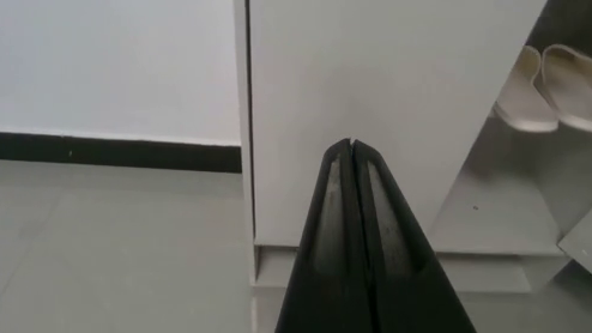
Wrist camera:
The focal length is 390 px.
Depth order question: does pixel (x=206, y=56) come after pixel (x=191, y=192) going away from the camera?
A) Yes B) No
B
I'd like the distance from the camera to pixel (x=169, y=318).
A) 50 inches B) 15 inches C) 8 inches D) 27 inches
D
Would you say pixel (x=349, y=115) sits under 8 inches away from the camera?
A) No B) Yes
A
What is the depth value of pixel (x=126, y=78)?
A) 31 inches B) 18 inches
A
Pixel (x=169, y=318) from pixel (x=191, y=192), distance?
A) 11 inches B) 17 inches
A
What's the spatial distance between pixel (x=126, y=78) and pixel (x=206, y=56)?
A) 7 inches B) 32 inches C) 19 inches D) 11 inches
A
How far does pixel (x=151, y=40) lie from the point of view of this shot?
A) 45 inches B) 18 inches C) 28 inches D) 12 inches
C
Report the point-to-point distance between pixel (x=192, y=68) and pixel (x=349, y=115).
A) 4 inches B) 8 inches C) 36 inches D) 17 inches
D
